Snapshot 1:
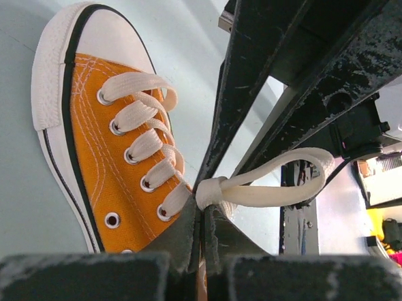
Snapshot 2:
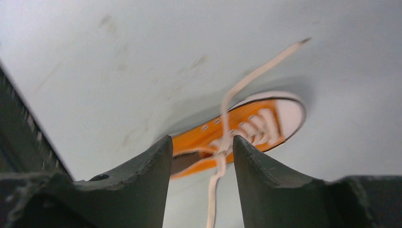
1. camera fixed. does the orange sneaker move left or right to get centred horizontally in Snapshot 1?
right
